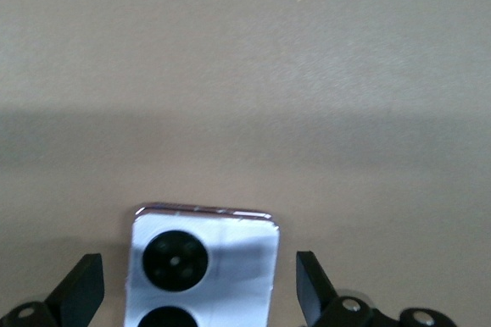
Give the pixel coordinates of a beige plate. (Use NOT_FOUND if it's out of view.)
NOT_FOUND

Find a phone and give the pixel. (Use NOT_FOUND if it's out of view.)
(203, 273)

